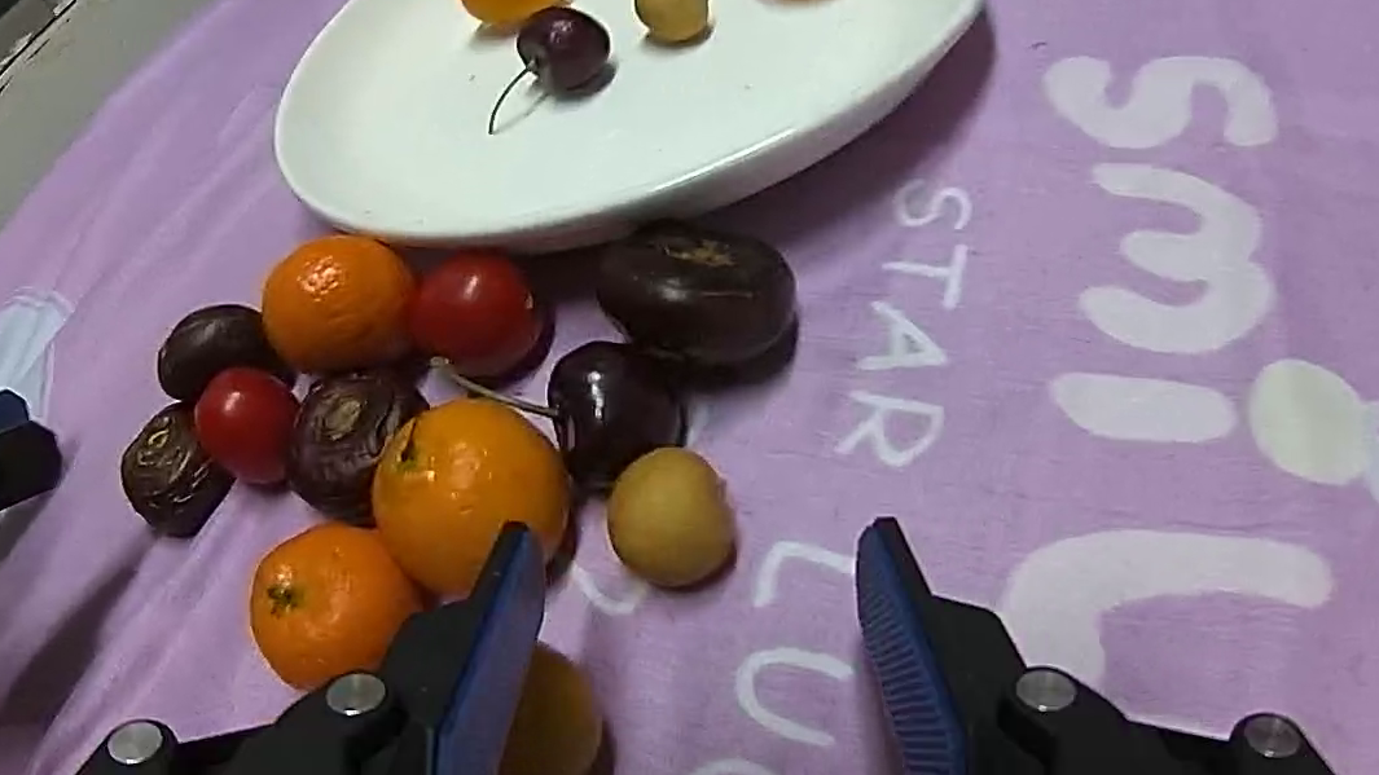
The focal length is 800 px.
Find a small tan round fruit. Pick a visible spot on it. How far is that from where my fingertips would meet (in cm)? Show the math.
Where the fingertips would meet: at (713, 558), depth ≈ 12.9 cm
Small tan round fruit: at (668, 507), depth ≈ 14.3 cm
Forward = object depth - fingertip depth = 14.3 - 12.9 = 1.4 cm
Right of the fingertips ≈ -0.8 cm
Down from the fingertips ≈ -0.6 cm
Total distance = √(forward² + right² + down²) = √(1.4² + (-0.8)² + (-0.6)²) = 1.7 cm
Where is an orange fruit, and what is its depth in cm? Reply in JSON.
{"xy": [468, 466], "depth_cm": 14.3}
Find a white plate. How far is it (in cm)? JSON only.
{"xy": [389, 150], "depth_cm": 26.3}
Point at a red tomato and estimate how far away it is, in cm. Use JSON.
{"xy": [245, 413], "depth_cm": 17.7}
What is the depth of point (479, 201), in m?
0.233
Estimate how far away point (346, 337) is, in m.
0.181
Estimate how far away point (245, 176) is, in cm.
28.3
